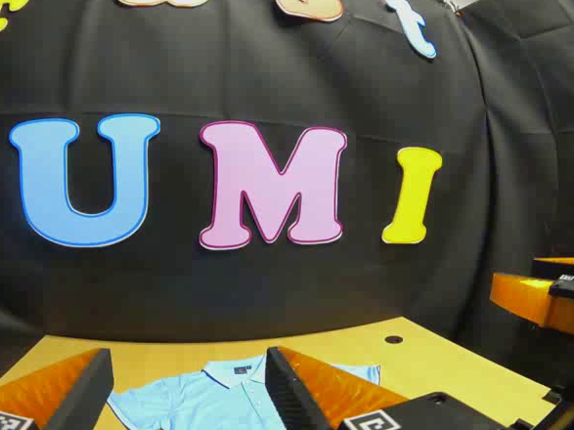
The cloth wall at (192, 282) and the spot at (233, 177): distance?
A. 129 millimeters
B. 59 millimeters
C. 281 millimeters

C

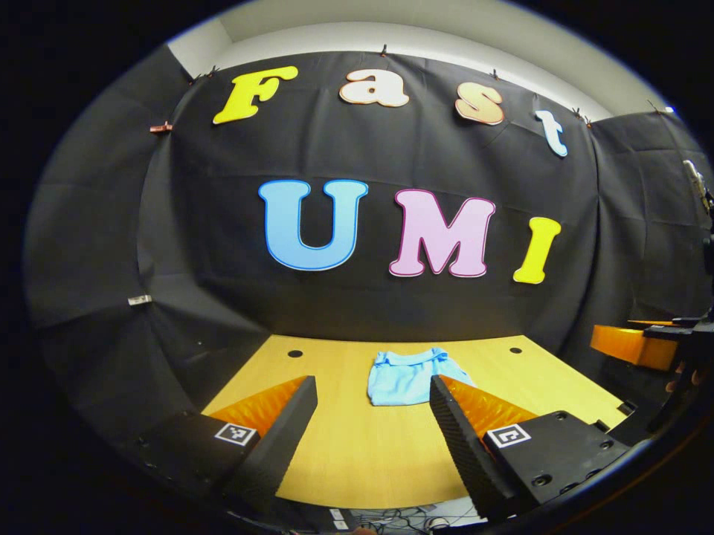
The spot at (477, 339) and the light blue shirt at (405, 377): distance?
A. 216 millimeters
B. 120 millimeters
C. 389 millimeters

C

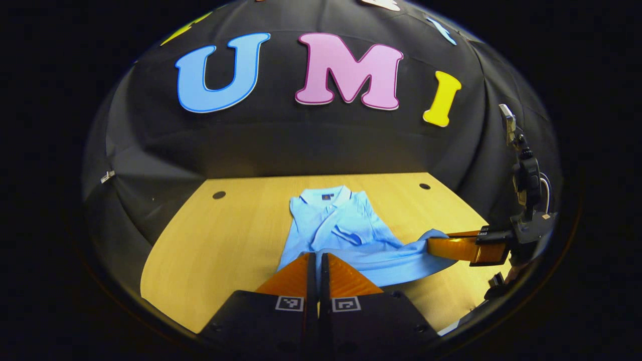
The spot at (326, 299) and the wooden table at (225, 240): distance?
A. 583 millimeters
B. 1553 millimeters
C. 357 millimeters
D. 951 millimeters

C

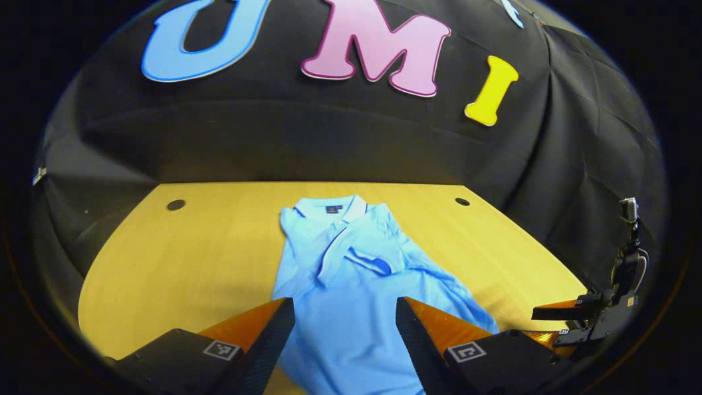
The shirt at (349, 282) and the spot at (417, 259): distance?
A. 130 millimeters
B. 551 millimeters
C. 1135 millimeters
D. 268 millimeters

A

